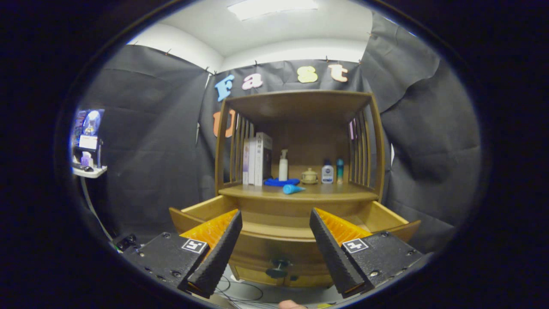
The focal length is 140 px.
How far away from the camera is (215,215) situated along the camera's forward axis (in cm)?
37.5

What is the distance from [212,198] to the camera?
46.07 inches

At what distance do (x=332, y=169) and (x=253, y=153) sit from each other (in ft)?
1.289

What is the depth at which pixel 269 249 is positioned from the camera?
17.5 cm

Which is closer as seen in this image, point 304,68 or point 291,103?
point 291,103

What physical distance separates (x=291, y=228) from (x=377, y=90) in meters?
1.326

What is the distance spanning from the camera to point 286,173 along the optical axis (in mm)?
697

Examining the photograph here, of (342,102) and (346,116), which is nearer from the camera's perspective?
(342,102)

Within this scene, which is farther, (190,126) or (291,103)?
(190,126)

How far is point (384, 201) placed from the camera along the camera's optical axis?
2.483 feet

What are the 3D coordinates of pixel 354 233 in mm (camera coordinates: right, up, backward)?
(61, -70, -80)

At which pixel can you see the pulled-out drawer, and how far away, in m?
(279, 246), 0.173 m

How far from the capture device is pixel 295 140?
2.432 ft

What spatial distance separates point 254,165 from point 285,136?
268 millimetres

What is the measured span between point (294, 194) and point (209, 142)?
3.498ft

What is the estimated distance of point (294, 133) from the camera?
745mm

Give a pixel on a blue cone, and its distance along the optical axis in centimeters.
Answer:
[293,189], 45.0 centimeters

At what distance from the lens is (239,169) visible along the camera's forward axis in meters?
0.625

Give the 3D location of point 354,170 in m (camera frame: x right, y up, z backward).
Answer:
(0.366, -0.074, -0.590)

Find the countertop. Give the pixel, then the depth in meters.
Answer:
[339, 192], 0.430 meters
